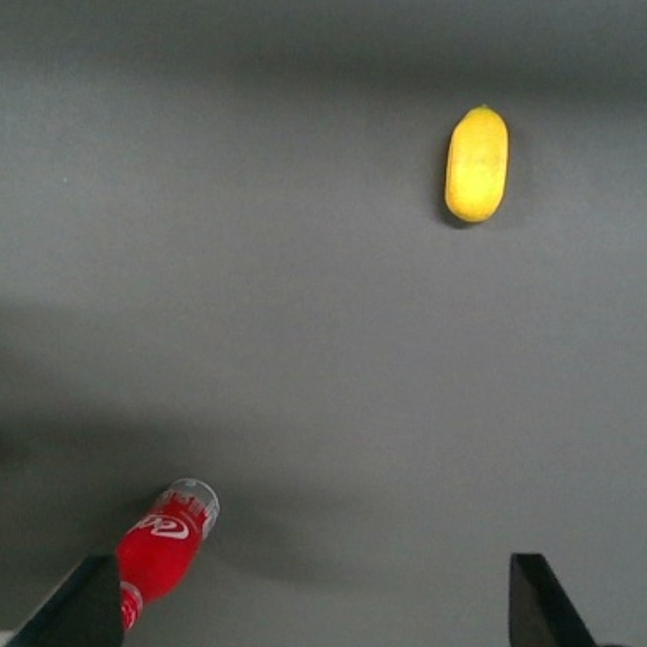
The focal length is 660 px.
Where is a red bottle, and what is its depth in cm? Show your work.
Location: (157, 553)
Endpoints: (132, 527), (184, 574)
Apparent span = √((184 − 132)² + (574 − 527)²) = 70 px
Real span ≈ 5.1 cm
Distance = focal length × real span / apparent span = 660 × 5.1 / 70 = 48.1 cm
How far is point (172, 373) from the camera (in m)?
0.575
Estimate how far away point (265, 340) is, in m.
0.570
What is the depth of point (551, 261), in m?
0.561
